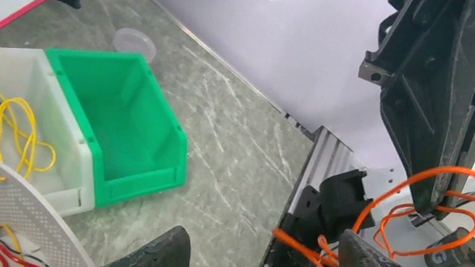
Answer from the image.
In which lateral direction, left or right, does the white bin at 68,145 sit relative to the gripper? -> left
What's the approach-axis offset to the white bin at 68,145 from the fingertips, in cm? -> 20.7 centimetres
